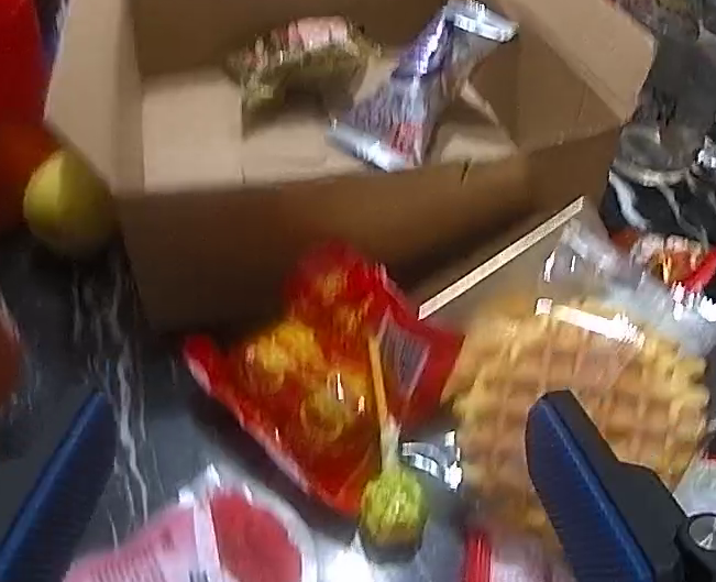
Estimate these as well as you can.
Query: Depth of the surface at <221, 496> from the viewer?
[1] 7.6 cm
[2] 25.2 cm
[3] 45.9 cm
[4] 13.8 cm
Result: 2
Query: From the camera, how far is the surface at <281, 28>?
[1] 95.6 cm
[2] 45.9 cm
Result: 2
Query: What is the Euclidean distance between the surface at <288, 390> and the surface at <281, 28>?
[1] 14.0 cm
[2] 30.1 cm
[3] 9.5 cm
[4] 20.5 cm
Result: 2
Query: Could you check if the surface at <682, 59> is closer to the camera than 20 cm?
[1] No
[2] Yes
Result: 1
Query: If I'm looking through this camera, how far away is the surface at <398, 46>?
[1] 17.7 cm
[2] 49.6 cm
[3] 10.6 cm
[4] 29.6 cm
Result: 2
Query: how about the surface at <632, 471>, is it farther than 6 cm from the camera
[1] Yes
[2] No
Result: 1
